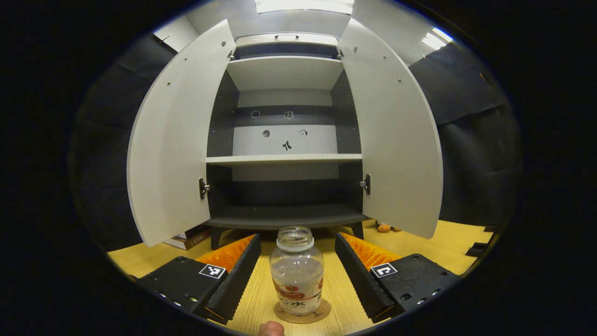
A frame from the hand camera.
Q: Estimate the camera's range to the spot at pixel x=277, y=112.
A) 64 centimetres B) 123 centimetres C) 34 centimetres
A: A
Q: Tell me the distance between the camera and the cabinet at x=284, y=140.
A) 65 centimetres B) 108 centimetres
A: A
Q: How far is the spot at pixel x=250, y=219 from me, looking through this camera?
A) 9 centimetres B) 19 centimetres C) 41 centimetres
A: C
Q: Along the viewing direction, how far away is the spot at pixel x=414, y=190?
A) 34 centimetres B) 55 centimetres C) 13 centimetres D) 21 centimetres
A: D
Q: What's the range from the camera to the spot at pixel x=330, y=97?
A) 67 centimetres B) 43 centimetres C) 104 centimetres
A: A
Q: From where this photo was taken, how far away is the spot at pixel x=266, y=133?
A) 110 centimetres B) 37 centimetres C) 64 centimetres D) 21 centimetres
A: C
